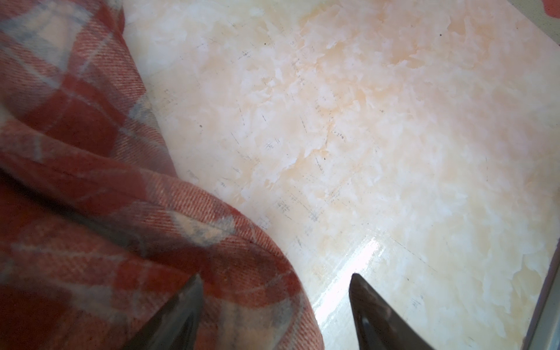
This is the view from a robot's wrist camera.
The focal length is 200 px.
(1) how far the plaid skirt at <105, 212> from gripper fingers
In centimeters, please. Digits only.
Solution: 9.7
